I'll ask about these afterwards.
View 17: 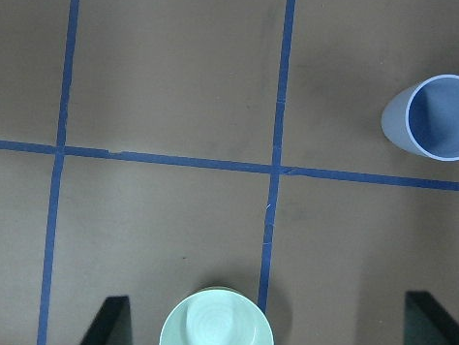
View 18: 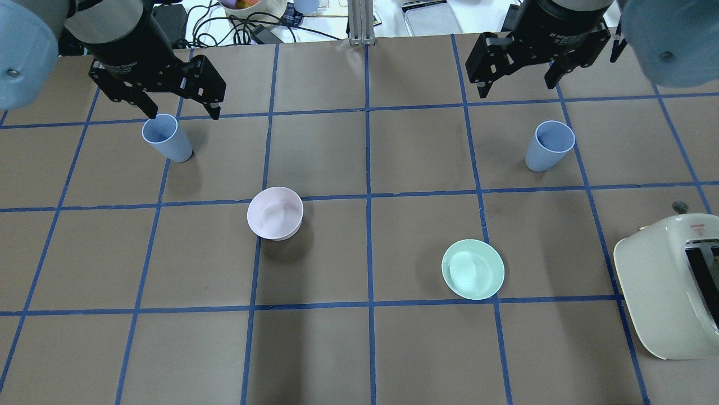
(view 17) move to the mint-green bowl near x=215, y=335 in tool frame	3 centimeters left, 20 centimeters down, 33 centimeters forward
